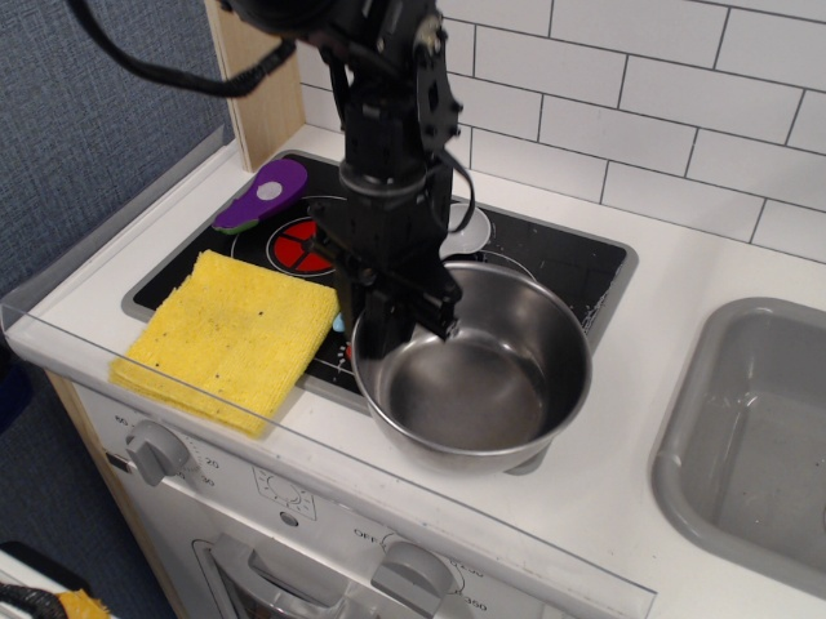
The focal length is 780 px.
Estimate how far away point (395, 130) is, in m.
0.332
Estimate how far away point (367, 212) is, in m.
0.367
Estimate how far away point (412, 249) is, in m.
0.388
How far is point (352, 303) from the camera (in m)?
0.416
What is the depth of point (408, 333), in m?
0.426
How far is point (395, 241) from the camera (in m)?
0.374
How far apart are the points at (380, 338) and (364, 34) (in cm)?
16.9
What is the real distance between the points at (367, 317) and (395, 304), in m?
0.050
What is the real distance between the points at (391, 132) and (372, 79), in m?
0.043
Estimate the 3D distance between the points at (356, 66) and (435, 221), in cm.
10.3
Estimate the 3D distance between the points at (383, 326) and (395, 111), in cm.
11.4
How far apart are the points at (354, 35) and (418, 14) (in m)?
0.036
